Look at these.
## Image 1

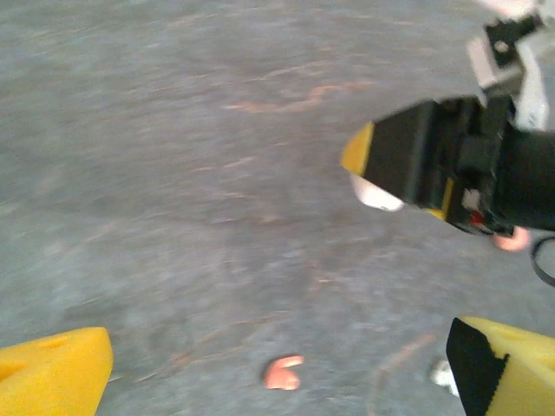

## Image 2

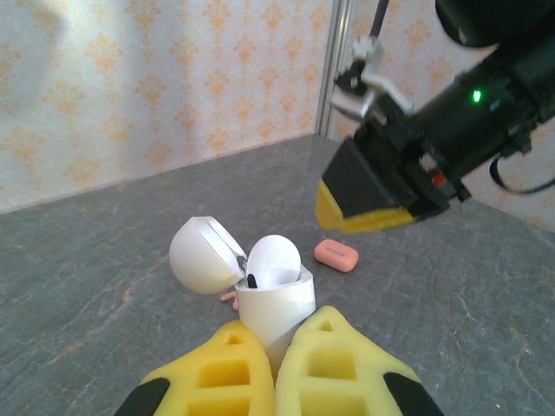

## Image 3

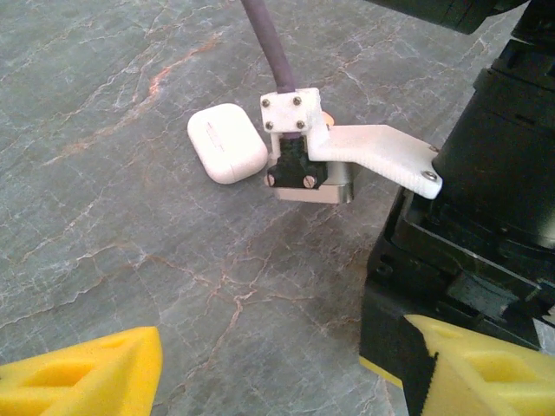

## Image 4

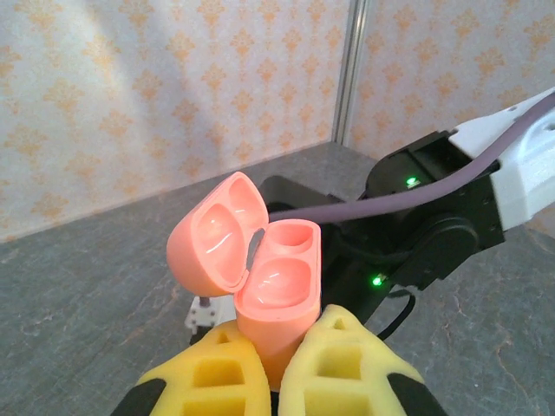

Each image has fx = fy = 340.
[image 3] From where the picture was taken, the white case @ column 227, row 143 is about 22.8 cm away.
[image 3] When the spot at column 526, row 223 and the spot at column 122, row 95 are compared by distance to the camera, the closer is the spot at column 526, row 223.
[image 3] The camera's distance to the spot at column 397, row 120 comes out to 26.9 cm.
